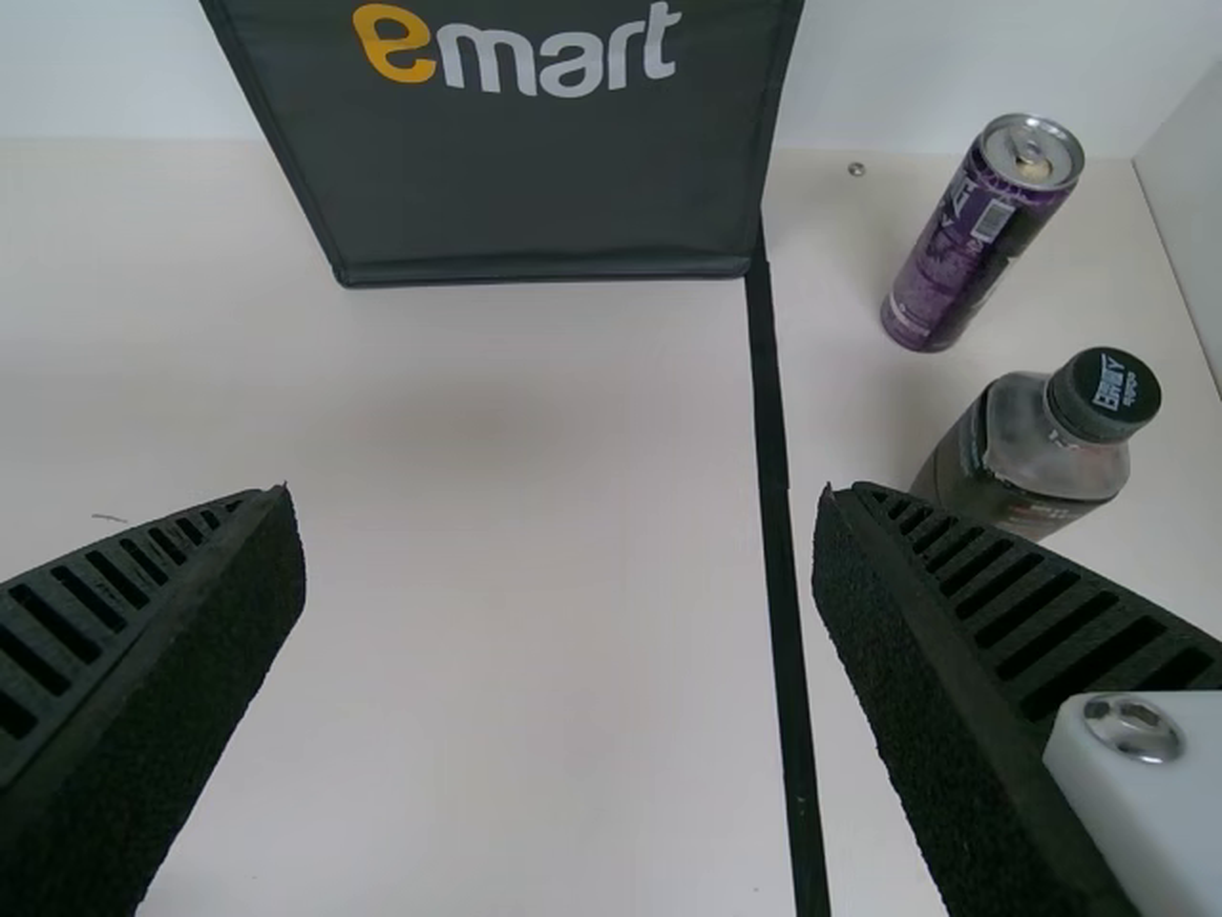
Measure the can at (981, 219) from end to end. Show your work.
Physical span ≈ 15.6 cm
Edges: (892, 335), (1057, 122)
Apparent span = sqrt((1057 - 892)^2 + (335 - 122)^2) = 269 px
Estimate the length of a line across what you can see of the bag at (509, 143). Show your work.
Physical span ≈ 28.2 cm
Edges: (270, 143), (770, 143)
Apparent span = 770 - 270 = 500 px
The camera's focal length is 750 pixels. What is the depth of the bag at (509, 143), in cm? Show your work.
Depth = focal length * physical span / apparent span = 750 * 28.2 / 500 = 42.3 cm
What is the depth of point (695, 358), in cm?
50.9
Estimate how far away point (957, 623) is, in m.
0.080
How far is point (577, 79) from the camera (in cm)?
36.4
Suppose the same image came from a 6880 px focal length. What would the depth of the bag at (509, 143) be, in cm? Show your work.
Depth = focal length * physical span / apparent span = 6880 * 28.2 / 500 = 388.0 cm
